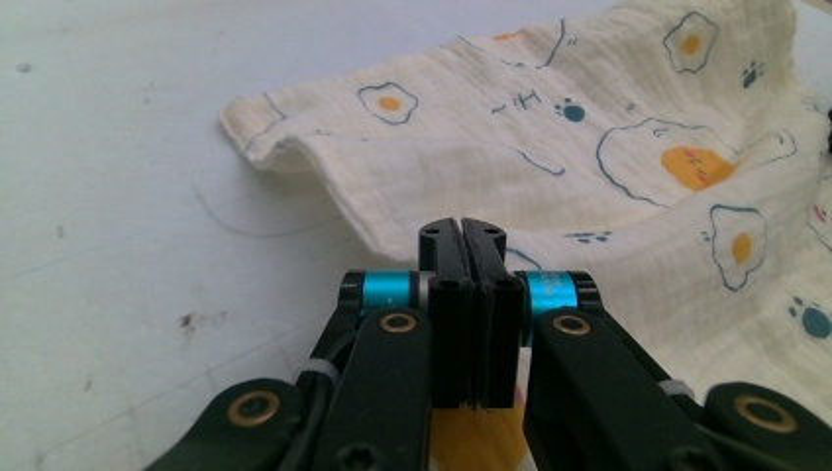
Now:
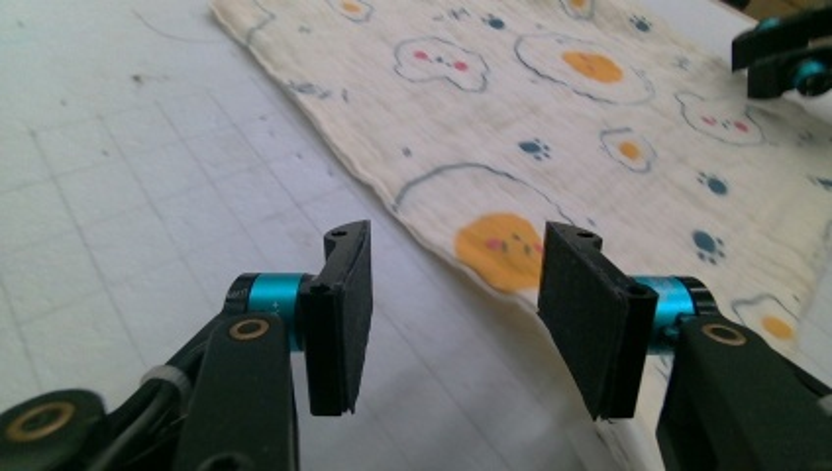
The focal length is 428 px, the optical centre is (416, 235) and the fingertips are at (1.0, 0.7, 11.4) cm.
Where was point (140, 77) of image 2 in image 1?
[191, 319]
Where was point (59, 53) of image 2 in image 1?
[98, 283]
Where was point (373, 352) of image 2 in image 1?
out of view
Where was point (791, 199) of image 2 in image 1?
out of view
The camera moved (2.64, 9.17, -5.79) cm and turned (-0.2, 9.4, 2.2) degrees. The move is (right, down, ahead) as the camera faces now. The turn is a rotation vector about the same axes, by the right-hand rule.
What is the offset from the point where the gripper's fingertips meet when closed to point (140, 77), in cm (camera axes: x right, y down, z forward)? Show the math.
Match in image 1: (191, 319)
Lens distortion: small
Corrected for the turn = (191, 319) rotated by (0.2, -9.4, -2.2) degrees = (96, 337)
Disparity in y = 337 - 77 = 260 px
Pixels from centre = 337 - 235 = 102 px
Depth = (focal length * move down - pixels from centre * move ahead) / disparity = (428 * 9.17 - 102 * (-5.79)) / 260 = (3924.76 - (-590.58)) / 260 = 4515.34 / 260 = 17.4 cm
Right of the camera: about -11.4 cm
Down from the camera: about -6.5 cm
From the fingertips = (right, down, depth) - fingertips = (-11.4, -6.5, 17.4) - (1.0, 0.7, 11.4) = (-12.4, -7.2, 6.0) cm
Between the fingers? no
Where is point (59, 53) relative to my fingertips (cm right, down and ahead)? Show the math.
Match in image 1: (98, 283)
Lens distortion: small
Corrected for the turn = (98, 283) rotated by (0.2, -9.4, -2.2) degrees = (-25, 304)
Disparity in y = 304 - 53 = 251 px
Pixels from centre = 304 - 235 = 69 px
Depth = (focal length * move down - pixels from centre * move ahead) / disparity = (428 * 9.17 - 69 * (-5.79)) / 251 = (3924.76 - (-399.51)) / 251 = 4324.27 / 251 = 17.2 cm
Right of the camera: about -14.5 cm
Down from the camera: about -7.4 cm
From the fingertips = (right, down, depth) - fingertips = (-14.5, -7.4, 17.2) - (1.0, 0.7, 11.4) = (-15.5, -8.1, 5.8) cm
Between the fingers? no
